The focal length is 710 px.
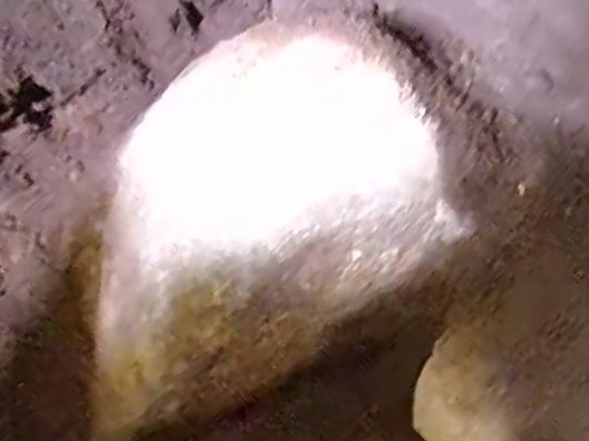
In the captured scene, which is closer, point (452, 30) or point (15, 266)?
point (452, 30)

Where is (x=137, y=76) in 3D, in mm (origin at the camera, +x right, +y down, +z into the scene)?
(-131, -120, 603)

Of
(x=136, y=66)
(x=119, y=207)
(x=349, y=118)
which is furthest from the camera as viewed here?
(x=136, y=66)

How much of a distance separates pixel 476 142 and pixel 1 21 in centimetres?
35.8

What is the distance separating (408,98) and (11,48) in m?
0.311

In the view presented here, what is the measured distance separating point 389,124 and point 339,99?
1.35 inches

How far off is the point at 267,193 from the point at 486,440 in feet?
0.633

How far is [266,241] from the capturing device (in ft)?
1.388

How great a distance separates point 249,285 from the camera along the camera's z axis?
442 millimetres

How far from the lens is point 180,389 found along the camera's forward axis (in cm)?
49.2

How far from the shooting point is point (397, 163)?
43.2cm

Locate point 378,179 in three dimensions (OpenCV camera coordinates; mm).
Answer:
(51, -25, 428)

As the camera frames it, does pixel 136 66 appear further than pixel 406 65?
Yes

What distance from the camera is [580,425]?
37.7cm

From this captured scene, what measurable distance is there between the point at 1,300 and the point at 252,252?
293mm

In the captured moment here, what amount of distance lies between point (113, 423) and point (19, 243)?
203 millimetres

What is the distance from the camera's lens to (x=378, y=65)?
0.448 metres

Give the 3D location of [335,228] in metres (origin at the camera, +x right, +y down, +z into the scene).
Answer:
(0.025, 0.005, 0.428)

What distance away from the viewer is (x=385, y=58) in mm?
453

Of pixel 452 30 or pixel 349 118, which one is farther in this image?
pixel 452 30

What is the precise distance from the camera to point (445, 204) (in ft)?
1.470

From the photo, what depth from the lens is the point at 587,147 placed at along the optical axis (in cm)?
48.6

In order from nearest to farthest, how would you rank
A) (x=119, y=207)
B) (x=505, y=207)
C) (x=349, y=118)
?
1. (x=349, y=118)
2. (x=505, y=207)
3. (x=119, y=207)
